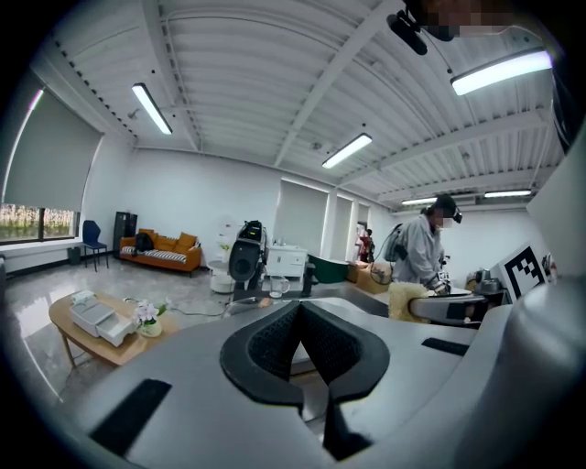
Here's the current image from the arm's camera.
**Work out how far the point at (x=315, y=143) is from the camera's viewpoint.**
194 cm

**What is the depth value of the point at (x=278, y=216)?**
349 cm

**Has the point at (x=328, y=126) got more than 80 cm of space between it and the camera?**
Yep

